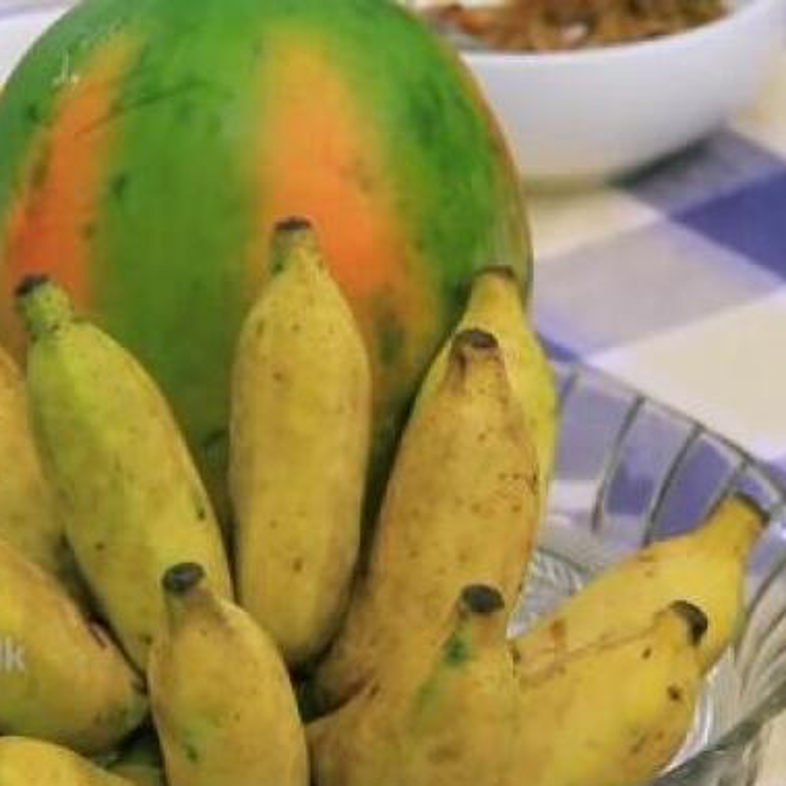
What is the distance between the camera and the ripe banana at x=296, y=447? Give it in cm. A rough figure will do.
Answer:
Close to 99 cm.
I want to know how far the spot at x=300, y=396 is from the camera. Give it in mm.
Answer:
It's about 983 mm away.
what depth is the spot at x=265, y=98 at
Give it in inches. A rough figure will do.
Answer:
Looks like 41 in.
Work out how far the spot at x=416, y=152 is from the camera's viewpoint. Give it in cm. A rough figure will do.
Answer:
The spot at x=416, y=152 sits about 104 cm away.
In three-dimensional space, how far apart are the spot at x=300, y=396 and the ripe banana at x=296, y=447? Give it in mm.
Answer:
Roughly 12 mm in a straight line.
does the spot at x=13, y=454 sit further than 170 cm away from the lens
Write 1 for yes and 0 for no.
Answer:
0
